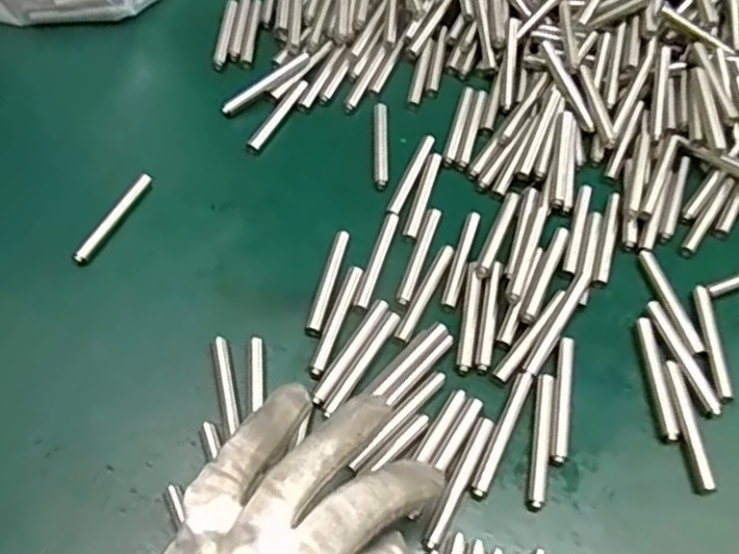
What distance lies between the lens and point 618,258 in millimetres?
357

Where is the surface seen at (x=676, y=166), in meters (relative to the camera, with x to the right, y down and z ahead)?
(0.167, -0.060, 0.389)

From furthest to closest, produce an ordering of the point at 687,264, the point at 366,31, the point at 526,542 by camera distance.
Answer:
the point at 366,31
the point at 687,264
the point at 526,542

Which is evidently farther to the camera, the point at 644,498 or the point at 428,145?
the point at 428,145

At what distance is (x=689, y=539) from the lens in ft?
0.94

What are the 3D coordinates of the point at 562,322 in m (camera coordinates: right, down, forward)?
(0.089, 0.021, 0.330)

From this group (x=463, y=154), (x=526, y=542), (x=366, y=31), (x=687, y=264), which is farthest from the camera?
(x=366, y=31)

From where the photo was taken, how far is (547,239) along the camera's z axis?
35.9 centimetres

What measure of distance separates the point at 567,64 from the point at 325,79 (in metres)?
0.14

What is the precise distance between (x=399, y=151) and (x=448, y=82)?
0.07m

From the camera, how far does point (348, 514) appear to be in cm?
23.6

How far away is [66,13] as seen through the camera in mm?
458

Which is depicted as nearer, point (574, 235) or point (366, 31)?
point (574, 235)

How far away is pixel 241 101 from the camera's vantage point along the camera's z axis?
1.362 ft

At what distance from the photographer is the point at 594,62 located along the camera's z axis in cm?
42.3

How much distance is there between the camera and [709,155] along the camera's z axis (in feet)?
1.25

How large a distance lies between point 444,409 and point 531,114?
0.614ft

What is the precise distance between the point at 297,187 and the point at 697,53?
0.24 m

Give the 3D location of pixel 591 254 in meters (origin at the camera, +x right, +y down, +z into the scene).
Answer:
(0.110, -0.011, 0.356)

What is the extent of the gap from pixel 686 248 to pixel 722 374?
7.2 cm

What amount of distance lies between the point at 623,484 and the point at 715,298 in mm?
108

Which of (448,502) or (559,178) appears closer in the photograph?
(448,502)

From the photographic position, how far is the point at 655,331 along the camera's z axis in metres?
0.33
